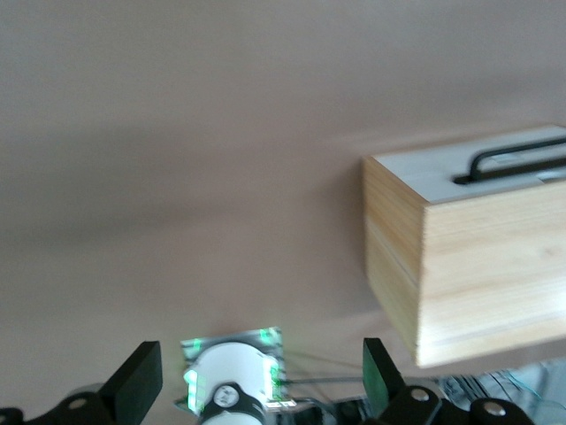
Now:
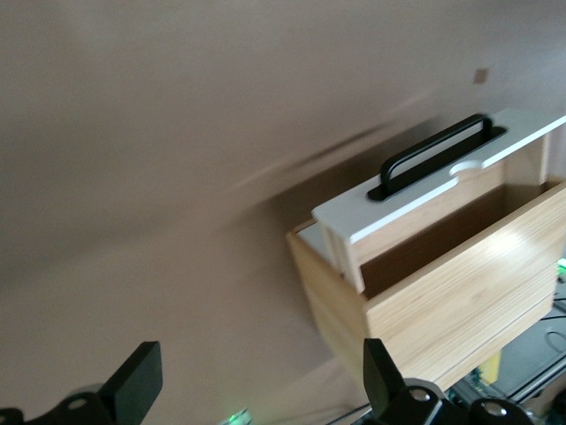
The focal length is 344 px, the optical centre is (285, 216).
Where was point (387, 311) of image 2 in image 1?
[446, 219]
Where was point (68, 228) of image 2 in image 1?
[186, 88]
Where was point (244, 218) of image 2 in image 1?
[329, 129]
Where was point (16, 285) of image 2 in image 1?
[136, 124]
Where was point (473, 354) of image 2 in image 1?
[524, 323]
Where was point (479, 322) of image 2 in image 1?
[542, 286]
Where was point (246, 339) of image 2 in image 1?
[298, 254]
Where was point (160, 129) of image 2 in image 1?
[281, 20]
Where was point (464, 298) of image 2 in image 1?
[531, 246]
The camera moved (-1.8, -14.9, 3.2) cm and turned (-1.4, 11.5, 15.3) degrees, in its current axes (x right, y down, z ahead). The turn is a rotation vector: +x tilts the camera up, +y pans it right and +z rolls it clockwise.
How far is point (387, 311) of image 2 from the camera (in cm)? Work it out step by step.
In image 1: (446, 219)
Lens distortion: small
Without the rotation = (446, 219) rotated by (1.4, -11.5, -15.3) degrees = (363, 180)
Parallax in y = 180 − 311 = -131 px
Pixels from centre = 180 − 216 = -36 px
Depth = (focal length × move down − pixels from centre × move ahead) ÷ parallax = (344 × (-14.9) − (-36) × 3.2) ÷ (-131) = (-5125.6 − (-115.2)) ÷ (-131) = -5010.4 ÷ (-131) = 38.2 cm
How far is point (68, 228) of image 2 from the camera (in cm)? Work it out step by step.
In image 1: (186, 88)
Lens distortion: small
Without the rotation = (186, 88) rotated by (1.4, -11.5, -15.3) degrees = (69, 110)
Parallax in y = 110 − 228 = -118 px
Pixels from centre = 110 − 216 = -106 px
Depth = (focal length × move down − pixels from centre × move ahead) ÷ parallax = (344 × (-14.9) − (-106) × 3.2) ÷ (-118) = (-5125.6 − (-339.2)) ÷ (-118) = -4786.4 ÷ (-118) = 40.6 cm
